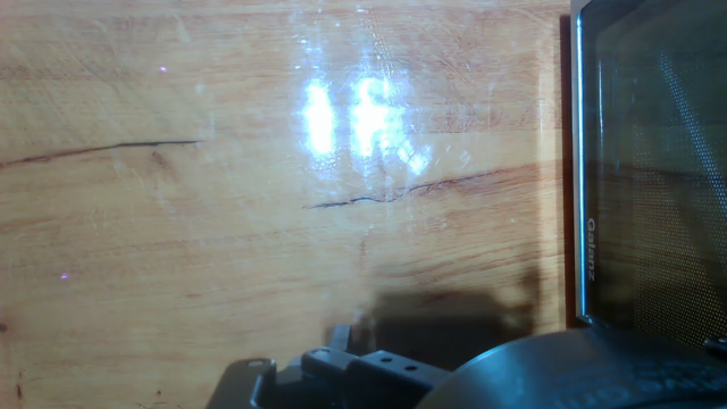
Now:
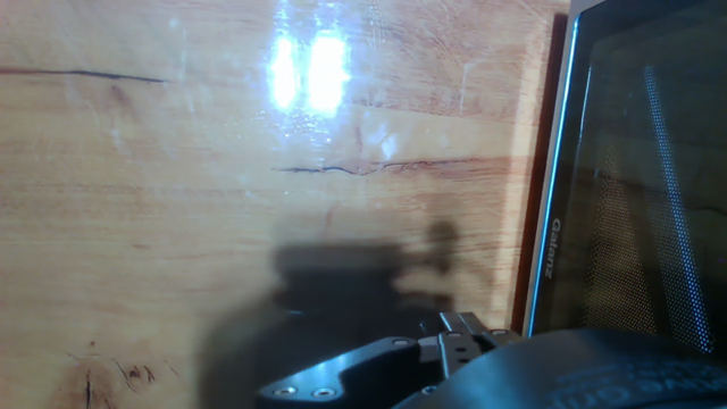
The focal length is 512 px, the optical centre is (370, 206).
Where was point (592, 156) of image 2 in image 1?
[619, 150]
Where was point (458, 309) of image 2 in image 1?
[507, 325]
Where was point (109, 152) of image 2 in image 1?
[156, 212]
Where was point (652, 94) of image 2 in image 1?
[669, 78]
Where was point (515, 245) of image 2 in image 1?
[557, 253]
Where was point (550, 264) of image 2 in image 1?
[591, 266]
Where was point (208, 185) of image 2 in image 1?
[246, 231]
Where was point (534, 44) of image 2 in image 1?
[543, 50]
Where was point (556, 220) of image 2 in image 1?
[590, 220]
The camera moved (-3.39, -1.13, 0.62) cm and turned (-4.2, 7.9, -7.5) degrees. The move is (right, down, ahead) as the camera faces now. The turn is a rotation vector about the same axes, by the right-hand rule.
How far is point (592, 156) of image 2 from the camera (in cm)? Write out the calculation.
Match in image 1: (619, 150)
Lens distortion: small
With the camera's turn undone = (619, 150) rotated by (4.2, -7.9, 7.5) degrees = (546, 143)
Shift in x = 546 - 592 = -46 px
Pixels from centre = 546 - 370 = 176 px
Depth = (focal length * move right - pixels from centre * move ahead) / shift = (512 * (-3.39) - 176 * 0.62) / (-46) = (-1735.68 - 109.12) / (-46) = -1844.8 / (-46) = 40.1 cm
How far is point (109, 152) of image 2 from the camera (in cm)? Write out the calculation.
Match in image 1: (156, 212)
Lens distortion: small
With the camera's turn undone = (156, 212) rotated by (4.2, -7.9, 7.5) degrees = (70, 139)
Shift in x = 70 - 109 = -39 px
Pixels from centre = 70 - 370 = -300 px
Depth = (focal length * move right - pixels from centre * move ahead) / shift = (512 * (-3.39) - (-300) * 0.62) / (-39) = (-1735.68 - (-186)) / (-39) = -1549.68 / (-39) = 39.7 cm
